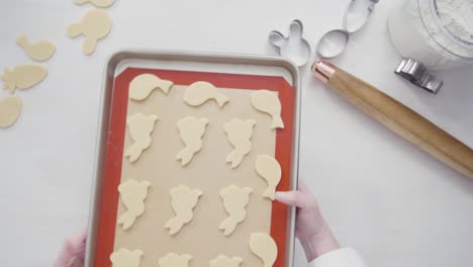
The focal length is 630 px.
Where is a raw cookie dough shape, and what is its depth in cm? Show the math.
Pixel: (132, 200)
Edges: (126, 229), (136, 182)
Size in pixels = √((136 - 126)² + (229 - 182)²) = 48 px
Real size ≈ 7.3 cm
Depth = focal length · real size / size in pixels = 630 · 7.3 / 48 = 95.8 cm
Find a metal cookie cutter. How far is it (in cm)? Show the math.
Pixel: (292, 43)
Edges: (276, 30), (307, 61)
Size in pixels = √((307 - 276)² + (61 - 30)²) = 44 px
Real size ≈ 7.8 cm
Depth = focal length · real size / size in pixels = 630 · 7.8 / 44 = 111.7 cm
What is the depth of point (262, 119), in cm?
99.1
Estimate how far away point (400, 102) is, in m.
1.106
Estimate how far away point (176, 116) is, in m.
0.990
